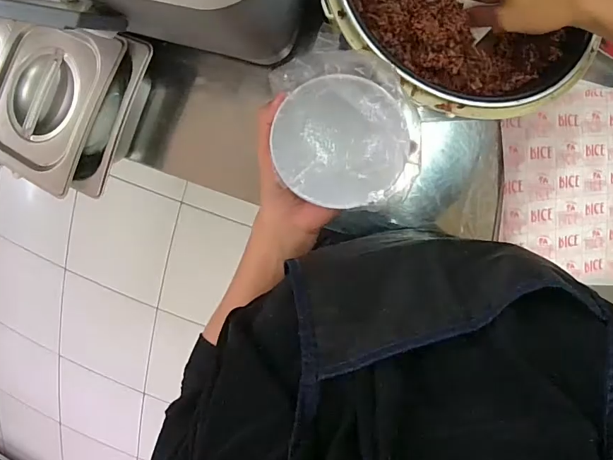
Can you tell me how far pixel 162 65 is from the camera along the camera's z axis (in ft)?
1.670

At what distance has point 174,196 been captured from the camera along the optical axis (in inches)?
54.48

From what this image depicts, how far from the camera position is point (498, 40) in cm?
35.6

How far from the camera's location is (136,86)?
0.411 meters

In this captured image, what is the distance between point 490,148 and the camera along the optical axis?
1.692 ft

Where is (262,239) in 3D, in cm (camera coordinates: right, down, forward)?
(-3.8, 0.8, 37.0)

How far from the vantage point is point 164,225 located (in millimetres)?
1419

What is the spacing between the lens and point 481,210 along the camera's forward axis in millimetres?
520

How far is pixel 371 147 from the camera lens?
32.9cm

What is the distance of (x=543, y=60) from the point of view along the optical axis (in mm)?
331

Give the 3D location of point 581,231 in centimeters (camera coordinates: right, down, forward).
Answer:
(38.4, 0.8, 52.3)
